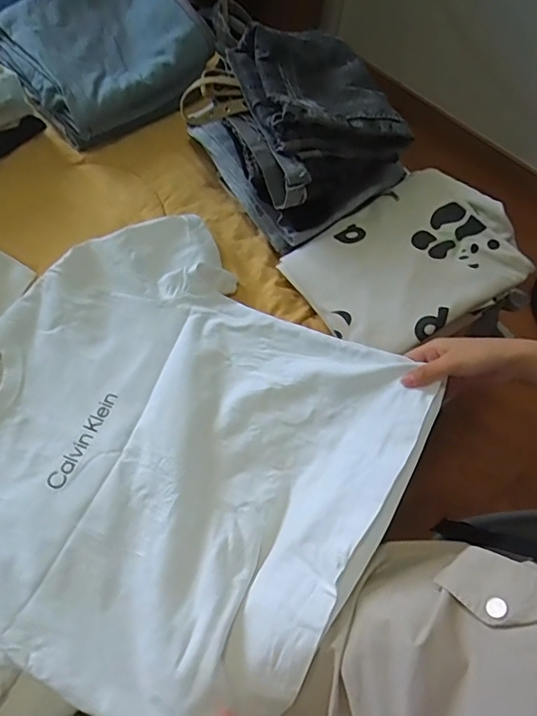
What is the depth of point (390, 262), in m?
0.592
